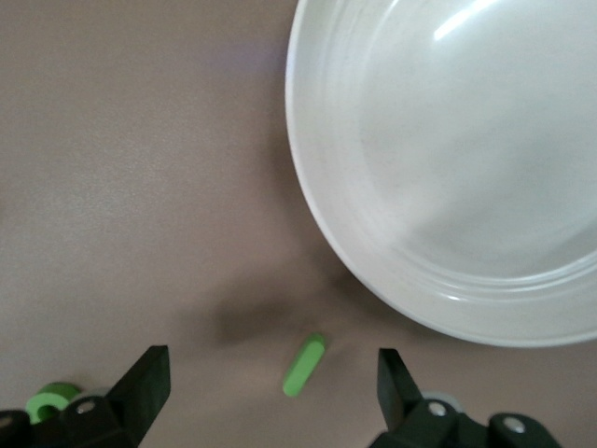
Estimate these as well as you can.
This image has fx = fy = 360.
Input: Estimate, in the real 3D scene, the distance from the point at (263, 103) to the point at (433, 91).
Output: 7.1 centimeters
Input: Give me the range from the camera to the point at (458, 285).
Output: 16.0 centimeters
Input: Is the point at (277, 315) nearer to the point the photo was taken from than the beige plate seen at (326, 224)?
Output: no
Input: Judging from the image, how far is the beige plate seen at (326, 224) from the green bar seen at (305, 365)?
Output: 7.6 centimeters
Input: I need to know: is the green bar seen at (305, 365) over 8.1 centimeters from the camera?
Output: yes
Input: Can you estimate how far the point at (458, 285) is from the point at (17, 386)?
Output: 22.1 centimeters
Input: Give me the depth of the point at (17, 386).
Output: 18.0 centimeters
